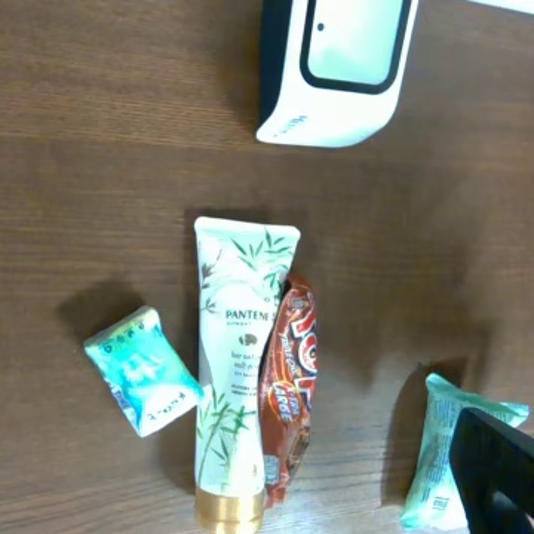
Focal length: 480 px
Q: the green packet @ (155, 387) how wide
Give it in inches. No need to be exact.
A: 2
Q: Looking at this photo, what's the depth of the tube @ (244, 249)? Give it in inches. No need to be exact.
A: 13
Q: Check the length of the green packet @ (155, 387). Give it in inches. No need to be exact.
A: 3
